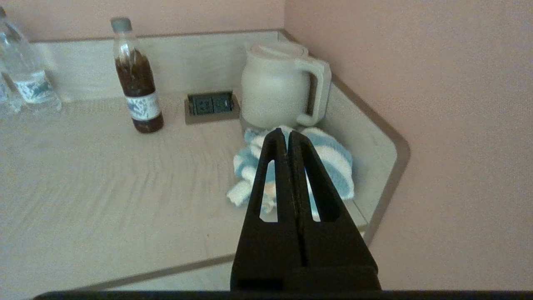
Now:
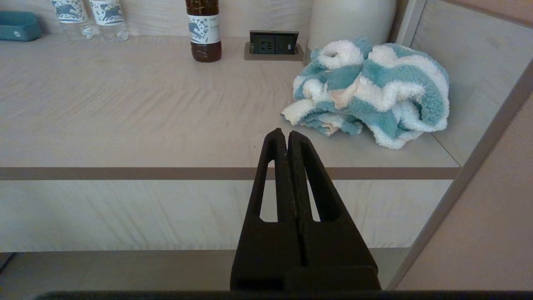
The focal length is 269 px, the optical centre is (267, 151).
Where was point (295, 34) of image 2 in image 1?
[230, 92]
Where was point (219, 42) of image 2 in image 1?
[159, 114]
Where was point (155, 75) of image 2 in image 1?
[102, 159]
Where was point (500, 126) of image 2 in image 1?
[387, 198]
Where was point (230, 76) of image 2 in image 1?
[175, 148]
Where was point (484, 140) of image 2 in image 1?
[378, 207]
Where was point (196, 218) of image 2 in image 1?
out of view
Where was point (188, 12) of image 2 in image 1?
[125, 94]
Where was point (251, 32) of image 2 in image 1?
[189, 95]
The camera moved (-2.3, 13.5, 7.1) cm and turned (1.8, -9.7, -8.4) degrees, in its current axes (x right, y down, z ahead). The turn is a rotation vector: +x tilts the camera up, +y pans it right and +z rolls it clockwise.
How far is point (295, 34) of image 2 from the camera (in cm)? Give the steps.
Same point in image 1: (230, 92)
Lens distortion: small
With the camera's turn undone = (230, 92) rotated by (-1.8, 9.7, 8.4) degrees = (284, 100)
Disparity in y = 100 − 34 = 66 px
Pixels from centre = 100 − 151 = -51 px
Depth = (focal length × move down − pixels from centre × move ahead) / disparity = (269 × 13.5 − (-51) × 7.1) / 66 = (3631.5 − (-362.1)) / 66 = 3993.6 / 66 = 60.5 cm
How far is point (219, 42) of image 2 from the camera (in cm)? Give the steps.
Same point in image 1: (159, 114)
Lens distortion: small
With the camera's turn undone = (159, 114) rotated by (-1.8, 9.7, 8.4) degrees = (215, 113)
Disparity in y = 113 − 42 = 71 px
Pixels from centre = 113 − 151 = -38 px
Depth = (focal length × move down − pixels from centre × move ahead) / disparity = (269 × 13.5 − (-38) × 7.1) / 71 = (3631.5 − (-269.8)) / 71 = 3901.3 / 71 = 54.9 cm
